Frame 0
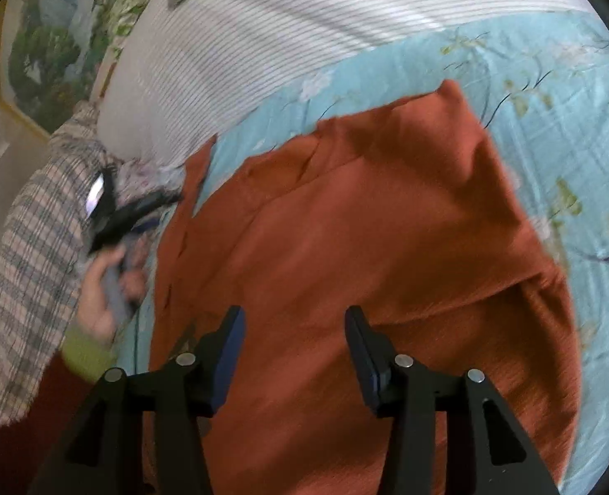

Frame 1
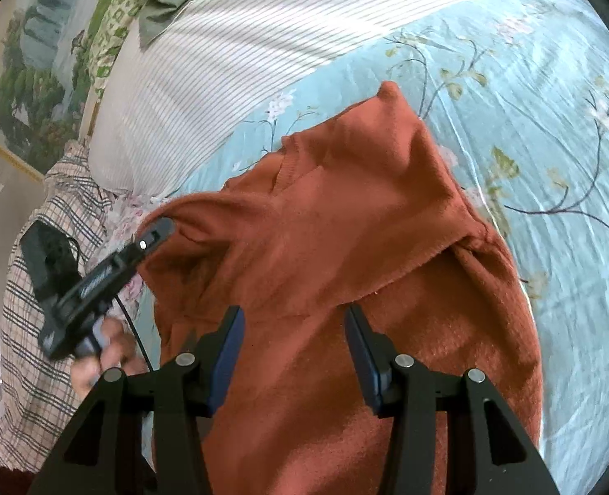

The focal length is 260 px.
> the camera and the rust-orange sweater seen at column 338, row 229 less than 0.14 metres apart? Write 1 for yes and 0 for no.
0
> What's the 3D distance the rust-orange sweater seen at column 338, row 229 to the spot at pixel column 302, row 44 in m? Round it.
0.34 metres
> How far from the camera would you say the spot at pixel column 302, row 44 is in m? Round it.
0.33 metres
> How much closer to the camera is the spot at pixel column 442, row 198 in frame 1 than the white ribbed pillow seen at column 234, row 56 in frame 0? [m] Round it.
0.18 metres
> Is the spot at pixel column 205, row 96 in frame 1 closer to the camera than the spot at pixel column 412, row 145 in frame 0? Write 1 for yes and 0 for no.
0
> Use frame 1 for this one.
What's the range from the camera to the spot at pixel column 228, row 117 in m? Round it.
0.46 metres
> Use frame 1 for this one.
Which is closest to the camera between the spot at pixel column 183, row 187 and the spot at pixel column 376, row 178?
the spot at pixel column 376, row 178
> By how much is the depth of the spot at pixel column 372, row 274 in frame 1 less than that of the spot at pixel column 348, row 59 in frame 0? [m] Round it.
0.14 metres
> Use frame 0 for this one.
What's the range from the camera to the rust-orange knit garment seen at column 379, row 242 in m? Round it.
0.19 metres
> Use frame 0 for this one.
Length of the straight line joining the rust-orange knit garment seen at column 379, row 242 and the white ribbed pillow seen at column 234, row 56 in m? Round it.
0.40 metres
